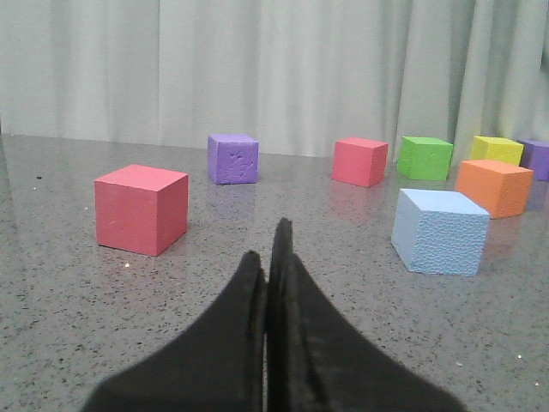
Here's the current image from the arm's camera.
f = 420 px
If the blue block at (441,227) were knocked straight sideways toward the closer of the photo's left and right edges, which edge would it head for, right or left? Right.
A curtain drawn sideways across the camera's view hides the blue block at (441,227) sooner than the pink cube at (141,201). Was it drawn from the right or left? Right.
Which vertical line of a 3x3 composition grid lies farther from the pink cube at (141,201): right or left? Right.
